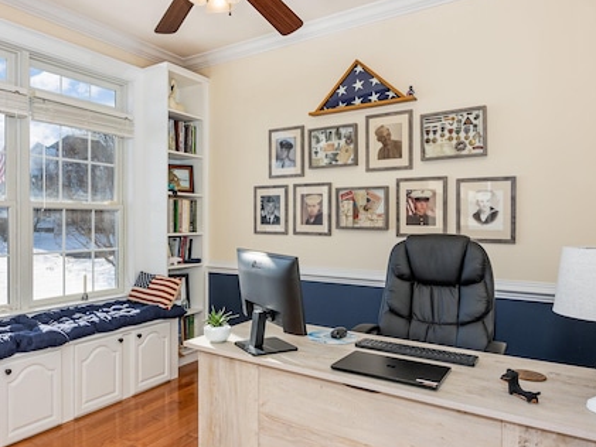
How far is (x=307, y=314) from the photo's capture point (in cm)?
362

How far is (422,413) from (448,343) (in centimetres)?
89

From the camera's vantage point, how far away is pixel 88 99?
339cm

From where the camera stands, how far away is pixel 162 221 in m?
3.60

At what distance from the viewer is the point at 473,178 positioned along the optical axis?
3.03 meters

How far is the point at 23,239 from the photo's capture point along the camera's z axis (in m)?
2.88

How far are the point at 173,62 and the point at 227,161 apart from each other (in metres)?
1.07

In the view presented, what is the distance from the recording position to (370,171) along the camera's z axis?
3366 mm

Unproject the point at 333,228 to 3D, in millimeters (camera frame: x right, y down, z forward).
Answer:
(252, 36, 3510)

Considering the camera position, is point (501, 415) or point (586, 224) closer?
point (501, 415)

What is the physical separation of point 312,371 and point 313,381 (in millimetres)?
61

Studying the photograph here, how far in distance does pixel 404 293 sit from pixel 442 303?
0.62 feet

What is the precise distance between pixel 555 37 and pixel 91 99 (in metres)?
3.16

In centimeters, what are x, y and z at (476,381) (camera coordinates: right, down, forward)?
(59, 53, 164)

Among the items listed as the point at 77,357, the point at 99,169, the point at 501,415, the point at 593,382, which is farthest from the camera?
the point at 99,169

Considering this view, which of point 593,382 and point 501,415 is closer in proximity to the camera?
point 501,415

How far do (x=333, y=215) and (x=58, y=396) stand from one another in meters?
2.24

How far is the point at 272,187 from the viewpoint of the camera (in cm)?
375

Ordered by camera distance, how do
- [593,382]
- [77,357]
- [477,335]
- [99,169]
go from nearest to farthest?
[593,382], [477,335], [77,357], [99,169]

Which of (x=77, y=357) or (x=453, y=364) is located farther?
(x=77, y=357)

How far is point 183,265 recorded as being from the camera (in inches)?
152

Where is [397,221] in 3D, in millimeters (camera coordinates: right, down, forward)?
(667, -16, 3268)

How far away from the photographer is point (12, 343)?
2.38m
